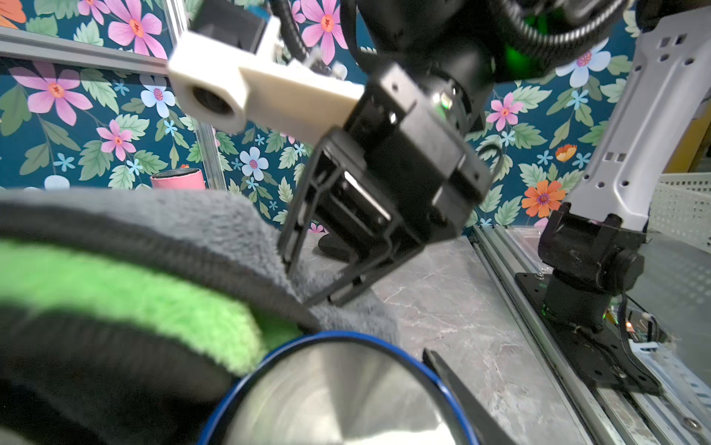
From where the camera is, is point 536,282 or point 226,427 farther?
point 536,282

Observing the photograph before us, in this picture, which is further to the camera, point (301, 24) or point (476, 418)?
point (301, 24)

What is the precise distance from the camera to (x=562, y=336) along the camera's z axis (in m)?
0.31

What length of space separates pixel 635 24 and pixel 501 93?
0.711 ft

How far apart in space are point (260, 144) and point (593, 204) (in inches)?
25.94

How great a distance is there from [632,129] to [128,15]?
2.689ft

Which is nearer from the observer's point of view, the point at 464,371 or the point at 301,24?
the point at 464,371

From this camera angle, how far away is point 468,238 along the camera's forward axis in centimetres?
59.2

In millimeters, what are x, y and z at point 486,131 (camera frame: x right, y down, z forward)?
(311, -188, 538)

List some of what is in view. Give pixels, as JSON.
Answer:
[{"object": "lid", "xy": [339, 397]}]

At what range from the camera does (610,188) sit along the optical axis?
24.4 centimetres

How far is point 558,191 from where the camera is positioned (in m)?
0.57

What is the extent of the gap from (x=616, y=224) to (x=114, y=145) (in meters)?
0.77

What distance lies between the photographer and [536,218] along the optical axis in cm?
60.0

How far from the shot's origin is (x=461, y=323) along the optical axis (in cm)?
36.4

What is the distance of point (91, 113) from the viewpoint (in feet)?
1.48

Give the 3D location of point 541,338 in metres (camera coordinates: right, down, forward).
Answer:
(0.256, 0.138, 0.320)

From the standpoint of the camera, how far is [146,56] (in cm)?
51.1
